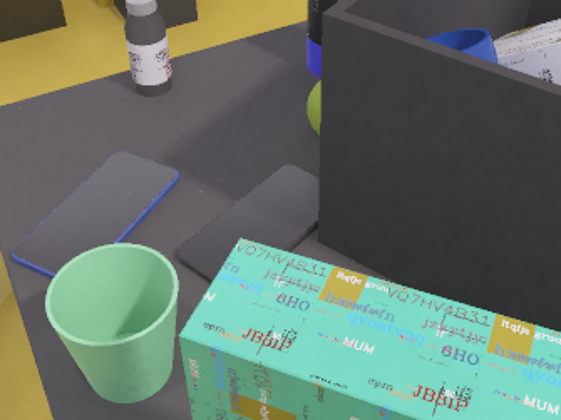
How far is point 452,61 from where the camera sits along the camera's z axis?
467 mm

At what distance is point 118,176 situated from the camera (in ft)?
2.343

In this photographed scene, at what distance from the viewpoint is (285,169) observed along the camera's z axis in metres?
0.717

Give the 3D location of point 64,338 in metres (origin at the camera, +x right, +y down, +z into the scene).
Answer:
(-0.137, 0.082, 0.493)

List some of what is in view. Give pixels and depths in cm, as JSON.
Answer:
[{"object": "bottle", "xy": [148, 46], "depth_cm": 77.5}, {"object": "cup", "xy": [118, 310], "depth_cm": 57.5}, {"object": "phone", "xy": [258, 220], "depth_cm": 66.9}]

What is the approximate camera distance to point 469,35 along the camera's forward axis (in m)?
0.600

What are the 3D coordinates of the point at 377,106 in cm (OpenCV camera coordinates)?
(6.7, -7.1, 52.7)

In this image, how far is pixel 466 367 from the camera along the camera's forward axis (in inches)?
12.05

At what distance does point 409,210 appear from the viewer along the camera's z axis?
56.8 cm

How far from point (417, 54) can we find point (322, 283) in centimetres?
20.4

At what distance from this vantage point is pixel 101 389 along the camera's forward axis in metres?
0.539

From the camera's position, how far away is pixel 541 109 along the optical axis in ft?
1.472
